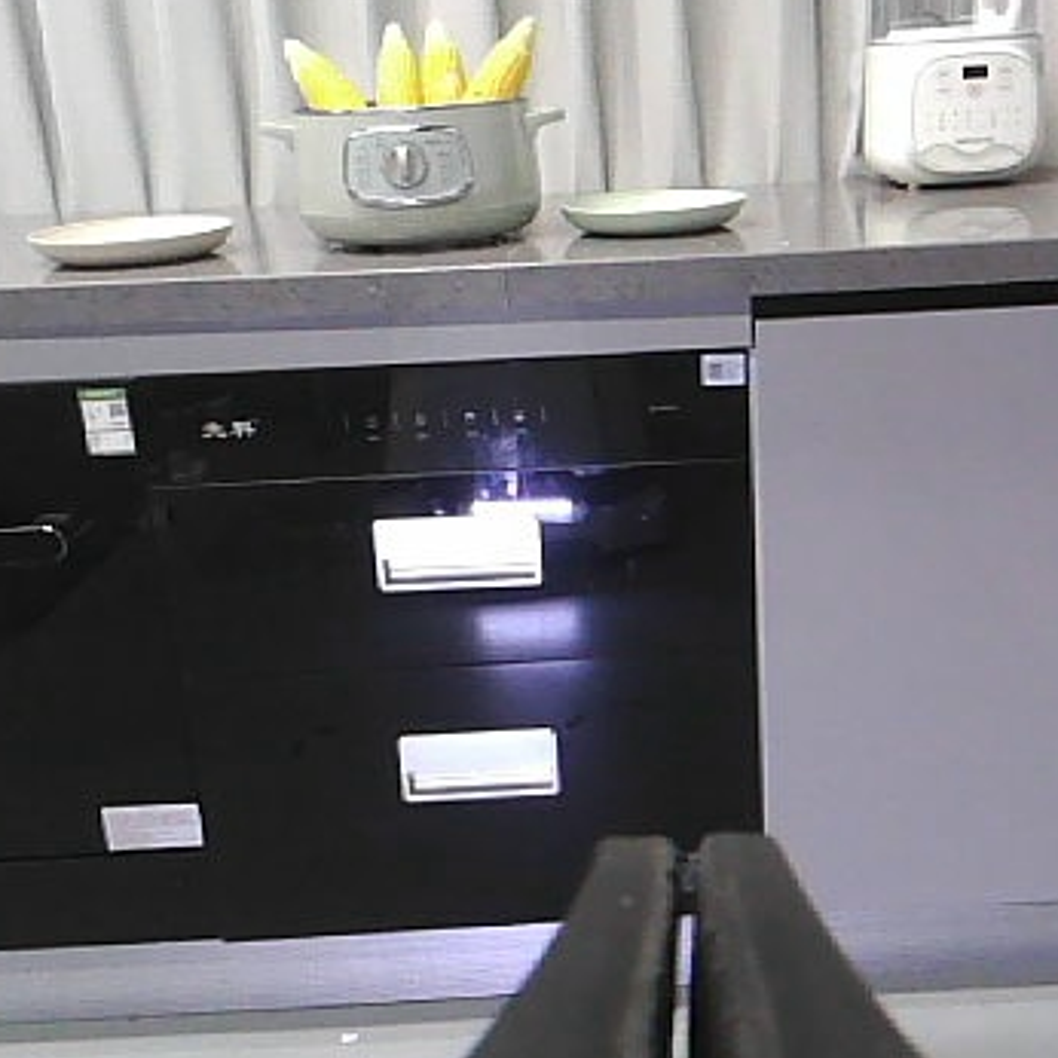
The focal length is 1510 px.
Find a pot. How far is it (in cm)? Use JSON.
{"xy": [389, 175], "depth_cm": 144.4}
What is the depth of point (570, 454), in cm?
147.0
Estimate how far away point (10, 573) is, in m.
1.491
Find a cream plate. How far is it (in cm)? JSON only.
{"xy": [129, 236], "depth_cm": 153.0}
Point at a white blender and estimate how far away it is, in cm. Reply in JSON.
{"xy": [952, 90], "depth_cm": 175.8}
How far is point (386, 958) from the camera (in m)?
1.668
